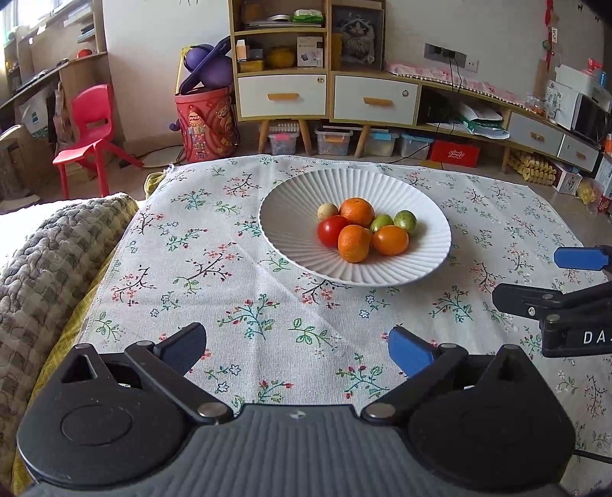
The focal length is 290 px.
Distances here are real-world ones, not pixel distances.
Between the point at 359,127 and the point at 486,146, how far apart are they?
0.750 metres

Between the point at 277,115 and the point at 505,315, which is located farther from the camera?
the point at 277,115

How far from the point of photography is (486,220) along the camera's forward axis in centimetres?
37.5

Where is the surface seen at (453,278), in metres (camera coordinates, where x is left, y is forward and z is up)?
(-0.172, 0.282, -0.019)

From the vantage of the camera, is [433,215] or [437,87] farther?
[437,87]

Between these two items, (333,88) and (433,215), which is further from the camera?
(333,88)

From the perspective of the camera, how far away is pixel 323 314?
0.832 feet

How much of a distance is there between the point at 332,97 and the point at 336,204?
90.9cm

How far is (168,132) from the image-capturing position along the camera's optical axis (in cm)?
135.5

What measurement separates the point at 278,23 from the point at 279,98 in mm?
339

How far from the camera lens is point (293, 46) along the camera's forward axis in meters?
1.011

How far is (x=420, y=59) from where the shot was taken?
1.069m

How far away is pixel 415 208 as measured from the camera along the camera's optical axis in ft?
1.069

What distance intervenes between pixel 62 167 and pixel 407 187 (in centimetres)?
146.1

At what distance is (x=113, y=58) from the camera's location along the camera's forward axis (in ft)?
3.305

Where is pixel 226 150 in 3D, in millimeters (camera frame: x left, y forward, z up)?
(331, 1227, 519)

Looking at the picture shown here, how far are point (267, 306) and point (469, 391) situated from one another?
213mm

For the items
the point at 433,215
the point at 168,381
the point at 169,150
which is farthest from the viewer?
the point at 169,150

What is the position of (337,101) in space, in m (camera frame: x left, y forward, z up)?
(-0.167, 1.041, 0.661)

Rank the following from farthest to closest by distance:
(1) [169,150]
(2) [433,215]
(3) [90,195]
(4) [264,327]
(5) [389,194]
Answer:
(1) [169,150] → (3) [90,195] → (5) [389,194] → (2) [433,215] → (4) [264,327]

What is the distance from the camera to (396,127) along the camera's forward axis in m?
1.174

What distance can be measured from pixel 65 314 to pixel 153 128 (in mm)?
1461

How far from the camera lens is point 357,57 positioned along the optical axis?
1079mm
